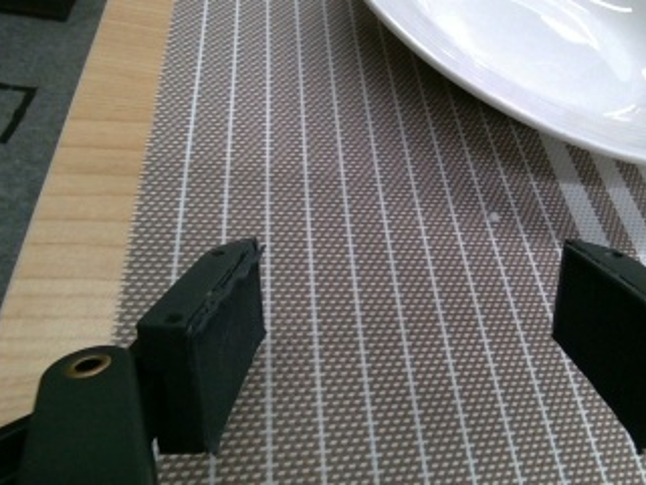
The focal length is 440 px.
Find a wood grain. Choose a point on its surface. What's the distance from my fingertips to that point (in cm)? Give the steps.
Where the fingertips would meet: pixel (408, 271), depth ≈ 11.4 cm
Wood grain: pixel (57, 314), depth ≈ 10.9 cm
Ahead = object depth − fingertip depth = 10.9 − 11.4 = -0.5 cm
Right of the fingertips ≈ -8.9 cm
Down from the fingertips ≈ 1.0 cm
Distance = √(ahead² + right² + down²) = √((-0.5)² + (-8.9)² + 1.0²) = 9.0 cm
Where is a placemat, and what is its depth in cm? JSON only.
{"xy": [410, 203], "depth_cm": 15.3}
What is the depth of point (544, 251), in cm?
15.5
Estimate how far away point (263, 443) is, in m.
0.105
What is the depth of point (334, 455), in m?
0.107
